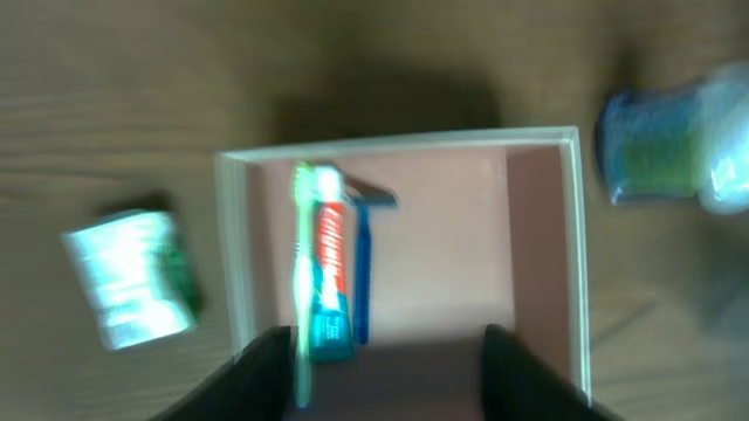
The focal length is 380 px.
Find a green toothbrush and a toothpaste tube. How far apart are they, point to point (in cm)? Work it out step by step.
Green toothbrush: at (306, 174), depth ≈ 27.1 cm
Toothpaste tube: at (329, 325), depth ≈ 28.9 cm
Difference in the image plane ≈ 11.4 cm
Depth difference = 28.9 - 27.1 = 1.8 cm
Total distance = √(difference in the image plane² + depth difference²) = √(11.4² + 1.8²) = 11.5 cm
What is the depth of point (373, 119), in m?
0.291
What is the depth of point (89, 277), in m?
0.280
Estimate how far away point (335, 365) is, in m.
0.298
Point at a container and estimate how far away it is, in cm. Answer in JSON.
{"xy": [480, 237], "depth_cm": 30.3}
